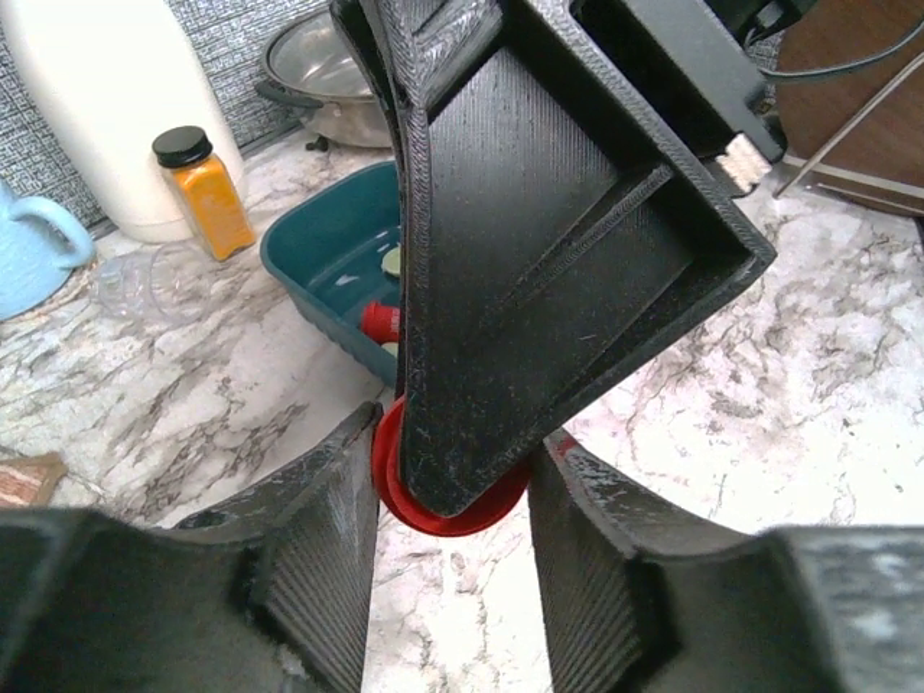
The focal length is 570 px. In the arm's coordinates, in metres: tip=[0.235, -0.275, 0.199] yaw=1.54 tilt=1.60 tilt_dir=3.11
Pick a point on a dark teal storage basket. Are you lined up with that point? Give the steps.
Dark teal storage basket: pixel (325, 249)
Spot straight below the gripper: (437, 416)
Error right in the picture ≈ -0.120 m
Error up in the picture ≈ 0.288 m
Picture right, in the arm's axes = (cos(yaw), sin(yaw)) = (cos(1.54), sin(1.54)) = (0.031, 1.000)
Picture up, in the arm's axes = (-sin(yaw), cos(yaw)) = (-1.000, 0.031)
Move = error right · picture right + error up · picture up = -0.120 · (0.031, 1.000) + 0.288 · (-1.000, 0.031) = (-0.292, -0.111) m
New position = tip + move = (0.235, -0.275) + (-0.292, -0.111) = (-0.057, -0.386) m
Distance to move = √((-0.292)² + (-0.111)²) = 0.312 m
Lined up (within 0.02 m)? 0.312 ≥ 0.02, so no
